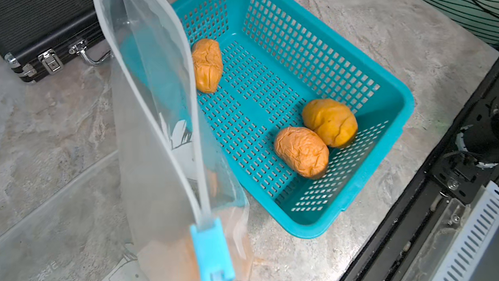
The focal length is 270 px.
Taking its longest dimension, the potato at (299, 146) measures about 9cm.
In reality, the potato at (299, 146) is 6cm wide.
